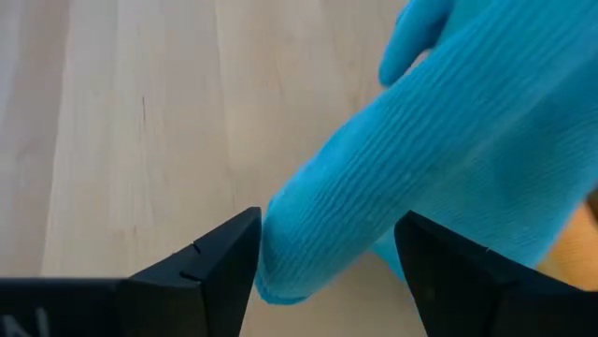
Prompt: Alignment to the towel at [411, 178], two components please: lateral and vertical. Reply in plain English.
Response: 0.7 inches to the right and 1.0 inches up in the gripper frame.

